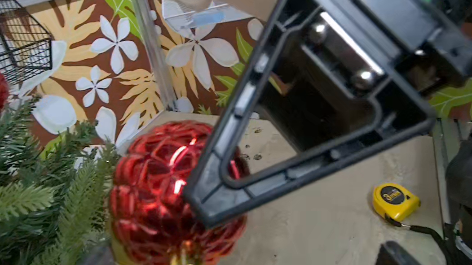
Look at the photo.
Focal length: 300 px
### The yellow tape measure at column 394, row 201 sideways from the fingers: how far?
right 22.5 cm

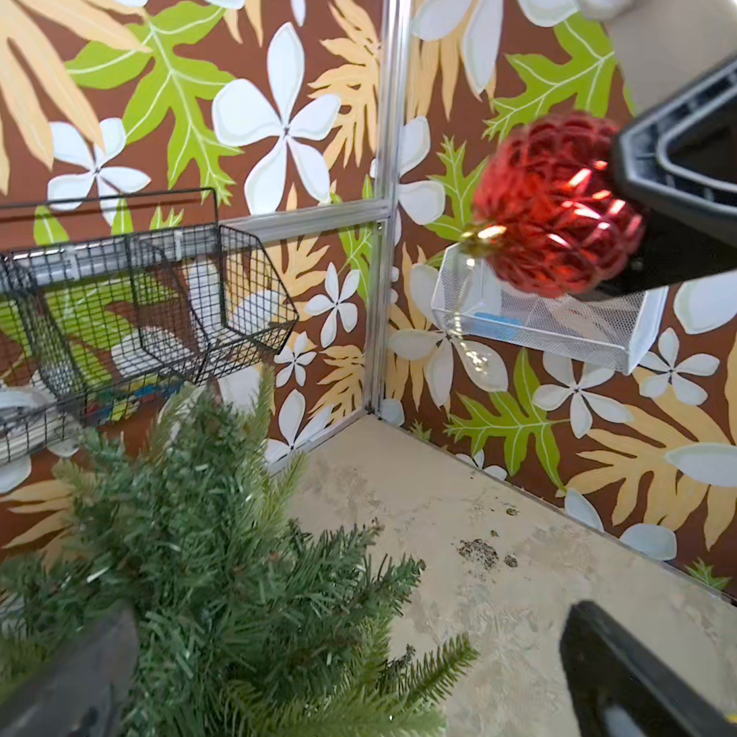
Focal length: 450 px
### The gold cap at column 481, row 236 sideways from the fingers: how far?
right 4.1 cm

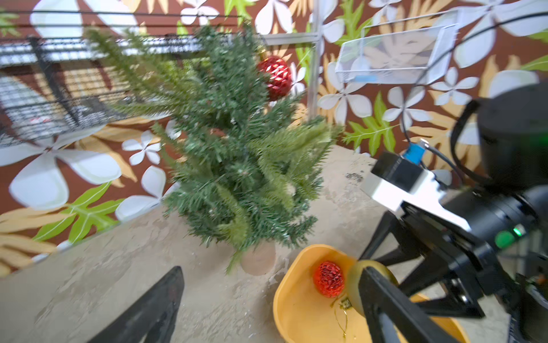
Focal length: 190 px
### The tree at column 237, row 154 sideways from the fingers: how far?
left 4.4 cm

